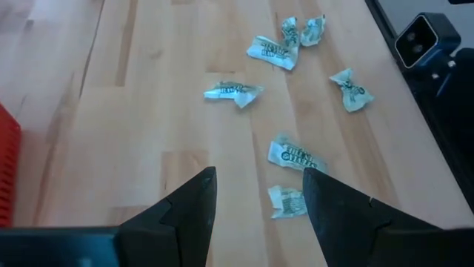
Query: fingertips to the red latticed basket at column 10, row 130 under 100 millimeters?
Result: Nope.
